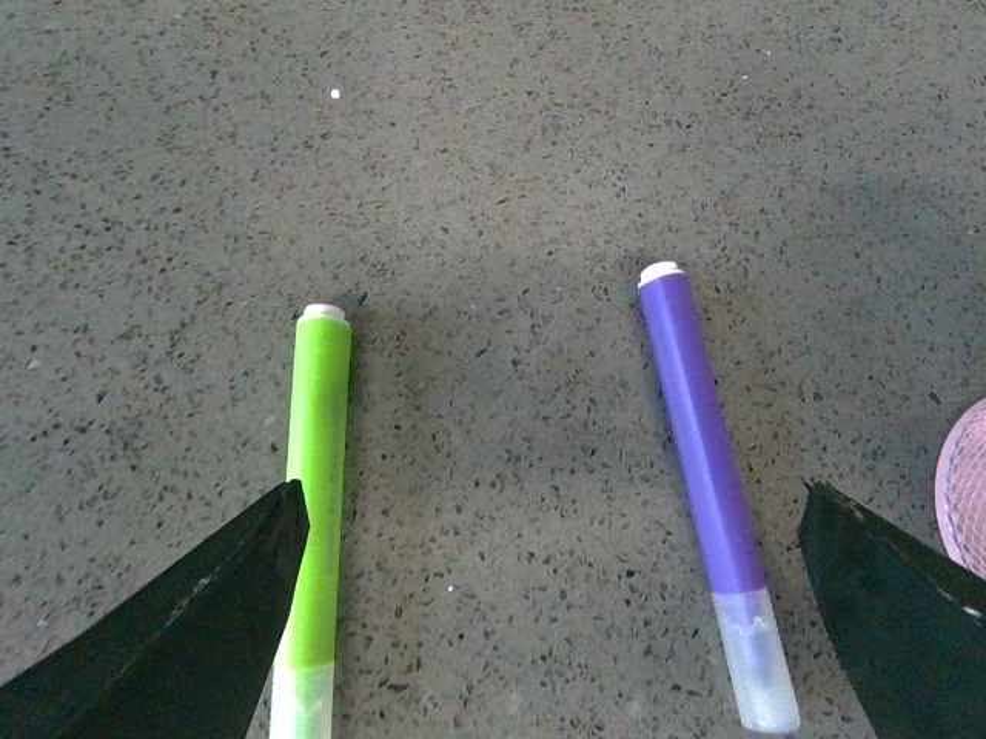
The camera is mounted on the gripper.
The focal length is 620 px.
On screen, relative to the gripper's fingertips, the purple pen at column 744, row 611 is lower.
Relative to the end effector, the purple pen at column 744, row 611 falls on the right.
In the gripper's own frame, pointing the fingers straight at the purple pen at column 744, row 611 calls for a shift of 5.6 centimeters right and 6.2 centimeters down.
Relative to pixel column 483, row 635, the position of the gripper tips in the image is higher.
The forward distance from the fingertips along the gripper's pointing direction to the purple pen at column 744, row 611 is 2.9 centimeters.
